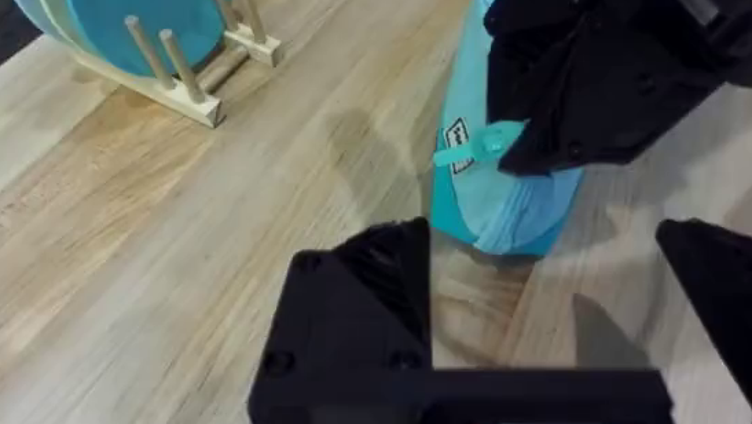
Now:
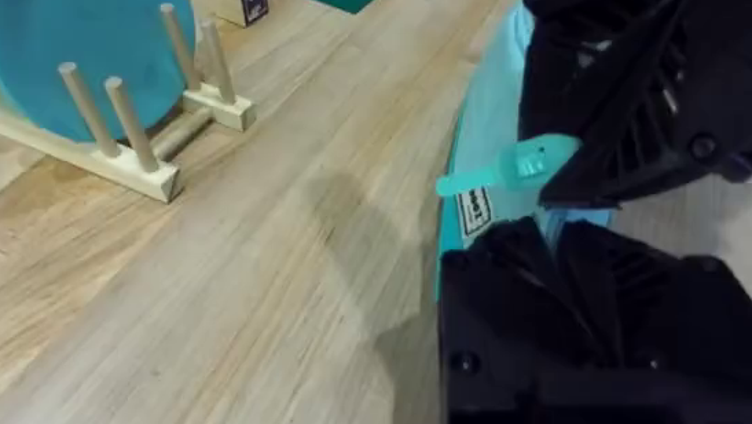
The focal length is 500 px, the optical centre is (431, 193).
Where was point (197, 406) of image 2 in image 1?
[236, 282]
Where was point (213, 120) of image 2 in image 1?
[249, 56]
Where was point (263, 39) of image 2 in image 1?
out of view
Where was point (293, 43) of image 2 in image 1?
out of view
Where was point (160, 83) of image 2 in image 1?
[203, 25]
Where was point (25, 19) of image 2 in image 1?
out of view
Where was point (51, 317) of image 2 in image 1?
[133, 212]
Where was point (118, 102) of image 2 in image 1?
[171, 49]
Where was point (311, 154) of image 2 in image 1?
[329, 89]
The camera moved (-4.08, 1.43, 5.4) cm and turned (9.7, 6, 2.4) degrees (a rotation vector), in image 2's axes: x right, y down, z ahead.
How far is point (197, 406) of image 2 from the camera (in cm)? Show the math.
Match in image 1: (236, 282)
Lens distortion: small
With the camera's turn undone = (236, 282) rotated by (-9.7, -6, -2.4) degrees = (167, 390)
Shift in x = 167 - 197 = -30 px
Pixels from centre = 167 - 431 = -264 px
Depth = (focal length × move right - pixels from centre × move ahead) / shift = (500 × (-4.08) - (-264) × 5.4) / (-30) = (-2040 - (-1425.6)) / (-30) = -614.4 / (-30) = 20.5 cm
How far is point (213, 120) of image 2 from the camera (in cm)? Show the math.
Match in image 1: (249, 56)
Lens distortion: small
With the camera's turn undone = (249, 56) rotated by (-9.7, -6, -2.4) degrees = (190, 149)
Shift in y = 149 - 120 = 29 px
Pixels from centre = 149 - 193 = -44 px
Depth = (focal length × move down - pixels from centre × move ahead) / shift = (500 × 1.43 - (-44) × 5.4) / 29 = (715 - (-237.6)) / 29 = 952.6 / 29 = 32.8 cm
